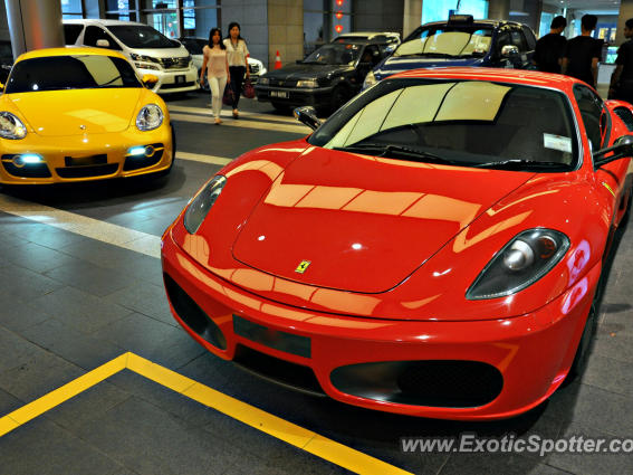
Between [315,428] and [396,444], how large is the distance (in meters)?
0.32

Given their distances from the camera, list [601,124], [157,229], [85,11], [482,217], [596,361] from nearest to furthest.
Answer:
[482,217] < [596,361] < [601,124] < [157,229] < [85,11]

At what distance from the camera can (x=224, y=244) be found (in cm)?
226

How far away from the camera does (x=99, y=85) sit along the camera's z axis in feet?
19.1

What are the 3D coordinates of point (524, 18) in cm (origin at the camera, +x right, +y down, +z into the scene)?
(1501, -1582, 4104)

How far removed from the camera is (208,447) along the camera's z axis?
209 cm

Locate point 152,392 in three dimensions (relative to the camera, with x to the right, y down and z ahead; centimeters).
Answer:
(-70, 66, 242)

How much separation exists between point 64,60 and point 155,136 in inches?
63.9

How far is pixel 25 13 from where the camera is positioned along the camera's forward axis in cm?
993

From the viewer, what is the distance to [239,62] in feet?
34.0

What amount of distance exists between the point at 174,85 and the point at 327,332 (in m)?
12.7

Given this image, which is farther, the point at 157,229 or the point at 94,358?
the point at 157,229

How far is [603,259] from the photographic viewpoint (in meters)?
2.41

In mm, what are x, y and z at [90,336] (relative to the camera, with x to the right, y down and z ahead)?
(-1147, 505, 2871)

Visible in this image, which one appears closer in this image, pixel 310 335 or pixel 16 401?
pixel 310 335

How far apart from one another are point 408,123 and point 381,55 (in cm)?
933

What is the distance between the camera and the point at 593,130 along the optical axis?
3224 millimetres

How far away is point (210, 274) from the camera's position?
215cm

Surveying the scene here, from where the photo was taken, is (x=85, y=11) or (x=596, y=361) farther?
(x=85, y=11)

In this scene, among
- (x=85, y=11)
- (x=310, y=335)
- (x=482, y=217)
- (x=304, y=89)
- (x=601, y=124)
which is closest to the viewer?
(x=310, y=335)

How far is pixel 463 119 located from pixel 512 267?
1.36m

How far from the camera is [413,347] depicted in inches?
70.2

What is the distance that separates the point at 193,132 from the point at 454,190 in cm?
742
